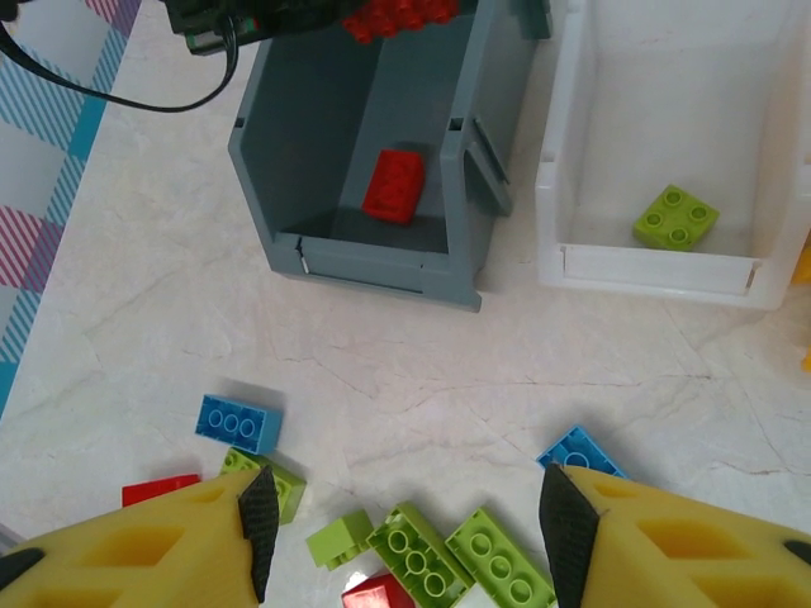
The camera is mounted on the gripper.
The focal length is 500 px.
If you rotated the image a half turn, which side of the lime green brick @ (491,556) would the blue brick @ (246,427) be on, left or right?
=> right
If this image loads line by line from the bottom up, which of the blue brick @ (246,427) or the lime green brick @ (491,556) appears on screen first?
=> the lime green brick
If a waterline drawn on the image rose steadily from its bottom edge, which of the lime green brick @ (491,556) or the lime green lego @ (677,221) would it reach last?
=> the lime green lego
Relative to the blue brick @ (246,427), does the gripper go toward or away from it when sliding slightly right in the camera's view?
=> away from
